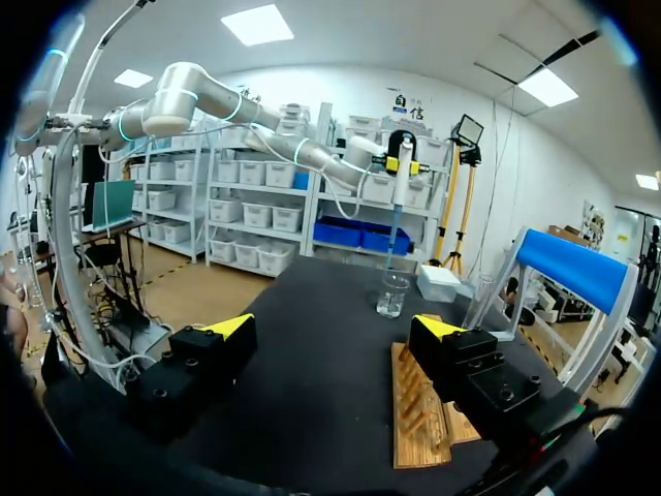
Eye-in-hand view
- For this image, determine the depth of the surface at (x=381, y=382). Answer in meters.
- It's 0.277 meters away.
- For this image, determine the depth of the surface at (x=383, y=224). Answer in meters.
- It's 2.387 meters away.
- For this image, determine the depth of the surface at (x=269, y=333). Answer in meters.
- It's 0.362 meters away.
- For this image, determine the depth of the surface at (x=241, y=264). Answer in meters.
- It's 2.134 meters away.
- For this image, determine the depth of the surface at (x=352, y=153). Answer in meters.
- It's 0.631 meters away.
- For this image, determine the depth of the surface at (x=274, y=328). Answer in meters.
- It's 0.379 meters away.
